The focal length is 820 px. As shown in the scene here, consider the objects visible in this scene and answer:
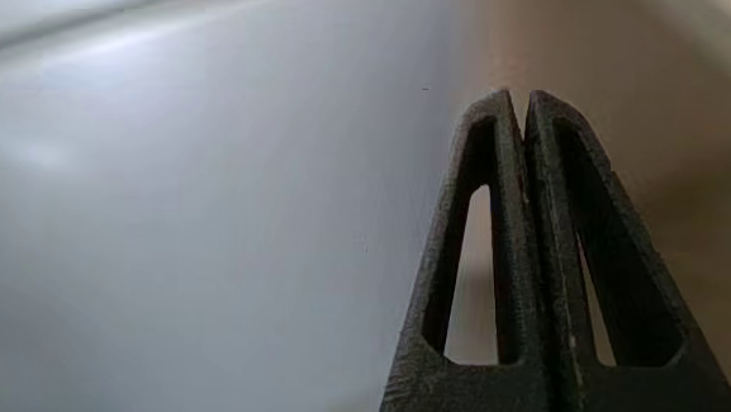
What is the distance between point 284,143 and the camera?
81.6 centimetres

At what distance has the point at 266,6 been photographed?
2.276ft

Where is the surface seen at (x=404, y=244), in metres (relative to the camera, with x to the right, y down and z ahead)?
(0.051, 0.046, 1.025)

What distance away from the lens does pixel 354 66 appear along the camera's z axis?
0.785 meters

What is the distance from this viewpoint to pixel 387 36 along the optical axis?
775 mm

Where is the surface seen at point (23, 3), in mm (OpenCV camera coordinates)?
(-242, -146, 601)

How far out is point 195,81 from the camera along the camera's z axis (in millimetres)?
715

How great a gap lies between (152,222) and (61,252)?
8.3cm

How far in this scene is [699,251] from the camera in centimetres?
141.6

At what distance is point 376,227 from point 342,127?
18.1cm

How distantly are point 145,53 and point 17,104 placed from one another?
0.333ft

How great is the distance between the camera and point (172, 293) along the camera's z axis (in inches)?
35.10

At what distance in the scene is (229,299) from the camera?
94.6 cm

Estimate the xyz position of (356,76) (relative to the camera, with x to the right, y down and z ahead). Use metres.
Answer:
(-0.007, -0.126, 0.795)

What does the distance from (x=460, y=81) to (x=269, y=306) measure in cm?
34.7

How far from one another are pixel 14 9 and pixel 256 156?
0.882 ft

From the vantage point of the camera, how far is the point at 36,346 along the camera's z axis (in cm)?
85.9
